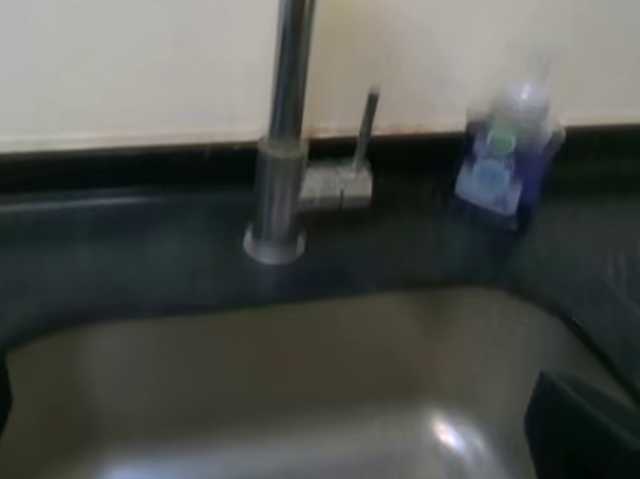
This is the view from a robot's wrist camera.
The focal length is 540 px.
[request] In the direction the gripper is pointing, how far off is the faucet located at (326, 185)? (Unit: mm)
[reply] About 289 mm, forward only.
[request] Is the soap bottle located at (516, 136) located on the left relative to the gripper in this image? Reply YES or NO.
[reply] NO.
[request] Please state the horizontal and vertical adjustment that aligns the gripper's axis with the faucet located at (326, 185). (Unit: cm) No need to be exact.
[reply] Move 4 cm to the right and 11 cm down.
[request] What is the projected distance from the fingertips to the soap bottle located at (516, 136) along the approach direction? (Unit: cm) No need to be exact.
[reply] 34 cm along the approach axis.
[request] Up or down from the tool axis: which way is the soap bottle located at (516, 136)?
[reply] Shift down.
